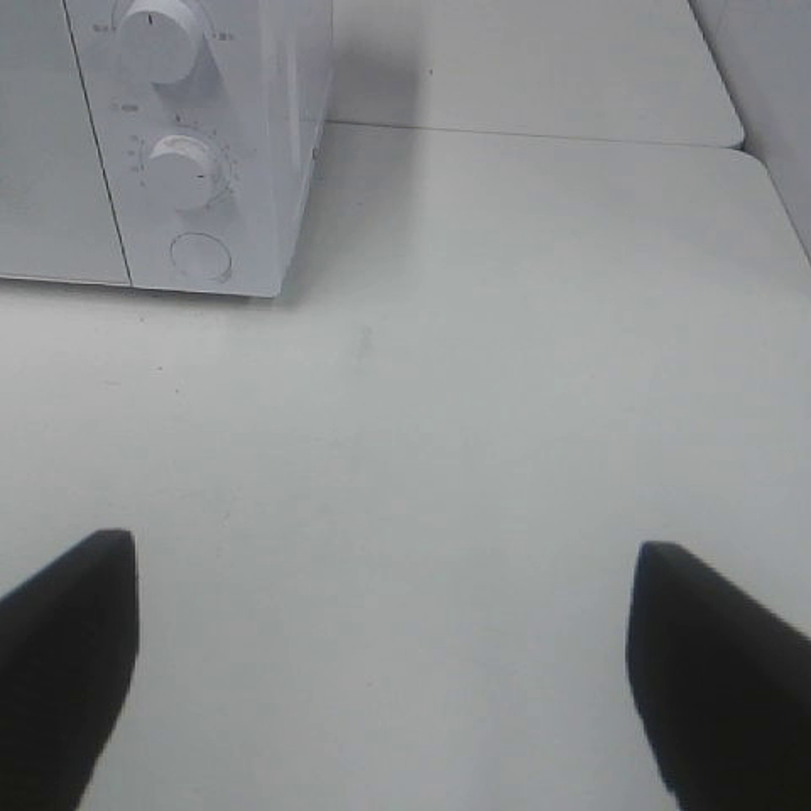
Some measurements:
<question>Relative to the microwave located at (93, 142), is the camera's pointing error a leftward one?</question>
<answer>no</answer>
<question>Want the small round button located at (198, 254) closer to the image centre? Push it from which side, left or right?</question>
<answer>left</answer>
